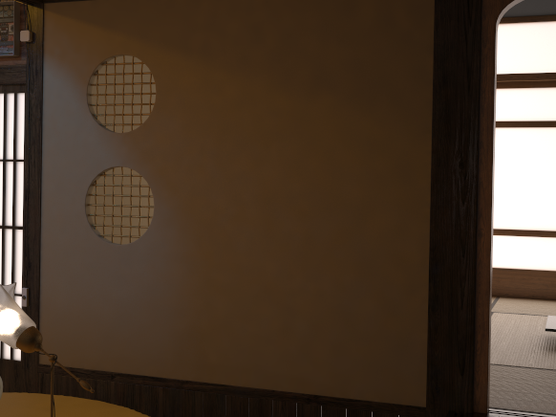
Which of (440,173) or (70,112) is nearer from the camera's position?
(440,173)

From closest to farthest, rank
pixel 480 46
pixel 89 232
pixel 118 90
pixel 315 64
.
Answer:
pixel 480 46 < pixel 315 64 < pixel 89 232 < pixel 118 90

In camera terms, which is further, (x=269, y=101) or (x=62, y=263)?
(x=62, y=263)

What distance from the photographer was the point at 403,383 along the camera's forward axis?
4027 mm

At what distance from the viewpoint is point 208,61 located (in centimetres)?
432

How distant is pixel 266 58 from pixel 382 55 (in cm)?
59

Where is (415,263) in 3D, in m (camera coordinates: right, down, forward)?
(0.64, 0.26, 4.00)

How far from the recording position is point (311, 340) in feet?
13.7

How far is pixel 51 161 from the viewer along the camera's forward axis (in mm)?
4638

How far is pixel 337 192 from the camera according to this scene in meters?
4.11

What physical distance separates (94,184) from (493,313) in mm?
3772

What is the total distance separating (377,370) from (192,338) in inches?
38.3

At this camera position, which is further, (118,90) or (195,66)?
(118,90)

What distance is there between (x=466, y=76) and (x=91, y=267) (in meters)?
2.20

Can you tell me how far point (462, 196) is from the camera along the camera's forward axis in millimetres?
3909

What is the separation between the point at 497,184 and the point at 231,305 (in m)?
8.38

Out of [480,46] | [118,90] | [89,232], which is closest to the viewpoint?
[480,46]

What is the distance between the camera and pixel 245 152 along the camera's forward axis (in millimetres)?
4260

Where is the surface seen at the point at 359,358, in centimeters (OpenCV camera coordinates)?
(39, 72, 410)

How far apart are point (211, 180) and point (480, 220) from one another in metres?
1.35

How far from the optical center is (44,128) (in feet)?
15.2

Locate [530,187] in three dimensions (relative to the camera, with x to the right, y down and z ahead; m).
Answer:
(3.49, -0.29, 11.84)

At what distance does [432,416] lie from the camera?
157 inches
